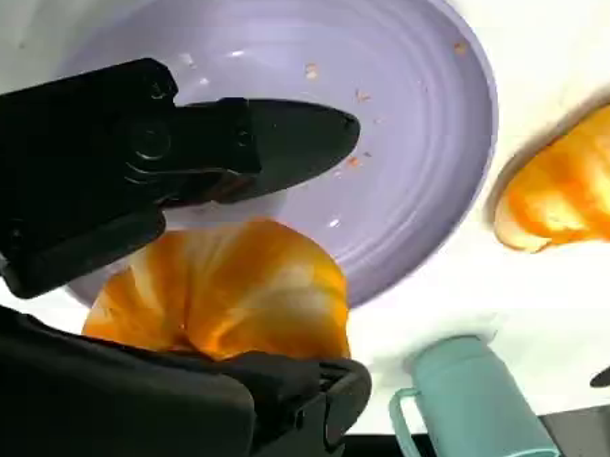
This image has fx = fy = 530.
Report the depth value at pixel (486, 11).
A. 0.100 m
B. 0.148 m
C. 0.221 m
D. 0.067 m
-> C
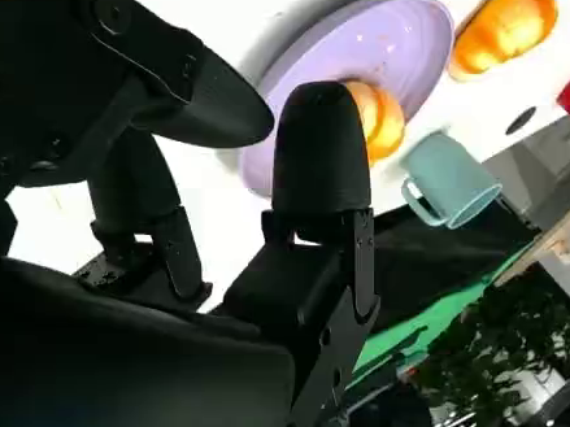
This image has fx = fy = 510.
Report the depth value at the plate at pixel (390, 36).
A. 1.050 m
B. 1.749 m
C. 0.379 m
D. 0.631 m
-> C
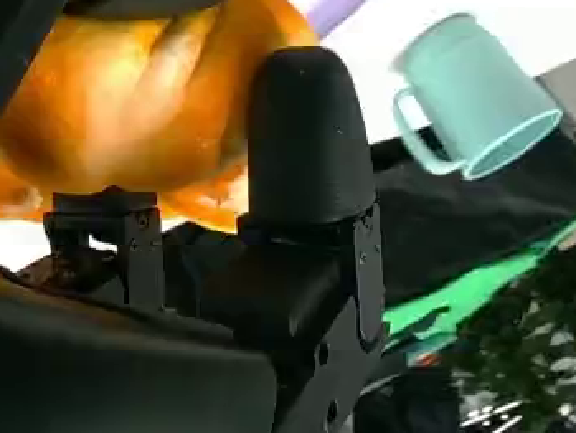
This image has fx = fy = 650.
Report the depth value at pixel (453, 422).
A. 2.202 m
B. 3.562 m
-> B
